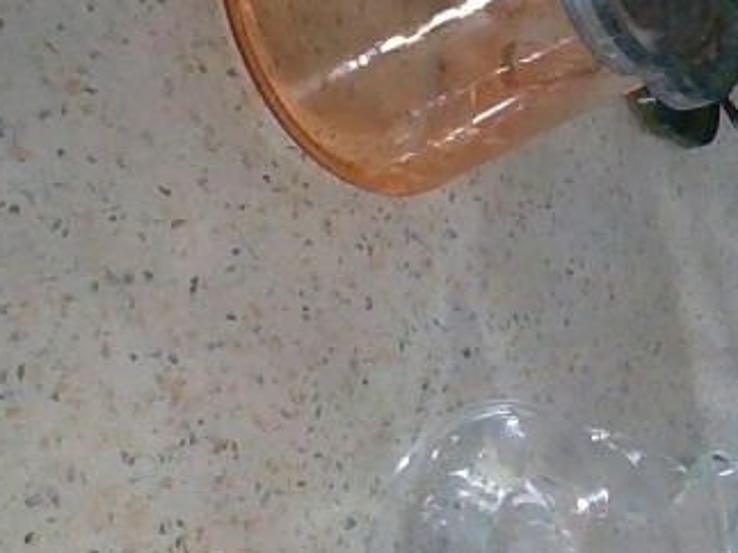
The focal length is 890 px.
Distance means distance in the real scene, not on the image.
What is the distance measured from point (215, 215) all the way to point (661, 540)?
12.5cm

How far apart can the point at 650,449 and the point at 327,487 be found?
183mm

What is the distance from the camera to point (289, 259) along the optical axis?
224mm

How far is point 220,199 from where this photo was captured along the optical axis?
21.0 centimetres

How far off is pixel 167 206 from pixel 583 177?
0.19 meters

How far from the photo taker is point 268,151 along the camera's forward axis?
0.22 metres

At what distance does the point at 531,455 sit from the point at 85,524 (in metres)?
0.16

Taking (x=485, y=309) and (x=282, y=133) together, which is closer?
(x=282, y=133)

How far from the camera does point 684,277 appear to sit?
0.40m

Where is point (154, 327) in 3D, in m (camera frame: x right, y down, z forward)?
(-0.047, 0.011, 0.193)

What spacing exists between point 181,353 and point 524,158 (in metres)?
0.16

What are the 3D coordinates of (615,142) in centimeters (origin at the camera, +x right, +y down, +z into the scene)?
(9.9, -5.4, 36.5)

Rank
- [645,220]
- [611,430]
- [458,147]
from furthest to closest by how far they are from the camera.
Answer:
[645,220] > [611,430] > [458,147]

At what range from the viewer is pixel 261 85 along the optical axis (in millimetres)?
211

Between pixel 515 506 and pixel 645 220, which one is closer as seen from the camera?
pixel 515 506

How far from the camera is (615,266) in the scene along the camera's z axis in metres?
0.35

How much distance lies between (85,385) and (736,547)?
0.439 feet

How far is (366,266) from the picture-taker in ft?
0.81

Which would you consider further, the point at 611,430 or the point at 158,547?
the point at 611,430

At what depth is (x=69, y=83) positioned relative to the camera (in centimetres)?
18.3

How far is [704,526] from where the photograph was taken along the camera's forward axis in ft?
0.61

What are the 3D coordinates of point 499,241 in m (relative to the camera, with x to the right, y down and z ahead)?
(0.042, -0.011, 0.295)

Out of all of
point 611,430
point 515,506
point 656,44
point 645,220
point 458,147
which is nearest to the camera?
point 656,44
